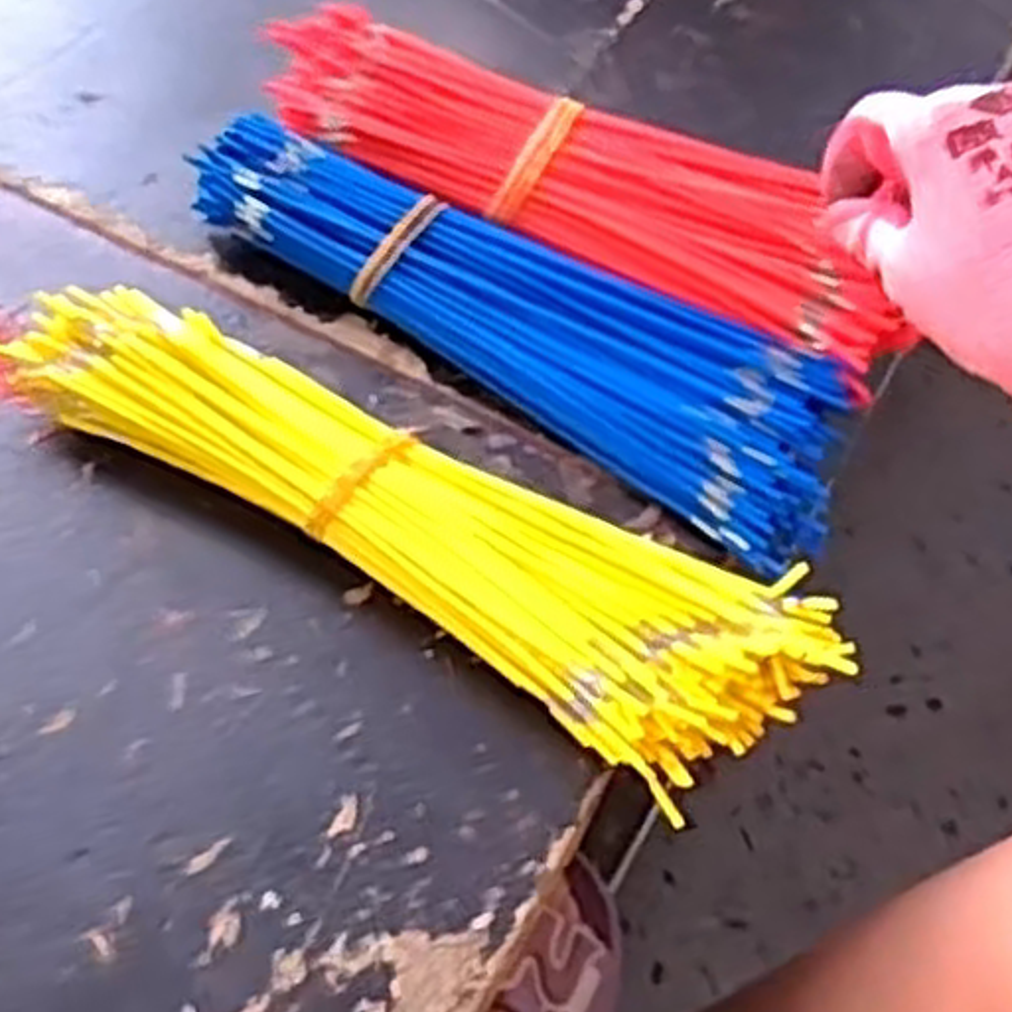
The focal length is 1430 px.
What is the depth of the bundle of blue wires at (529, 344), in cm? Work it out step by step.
Endpoints: (205, 142), (828, 534)
True span ≈ 25.4 cm
Span in the image = √((828 − 205)² + (534 − 142)²) = 736 px
Depth = focal length × true span ÷ span in the image = 1430 × 25.4 ÷ 736 = 49.4 cm
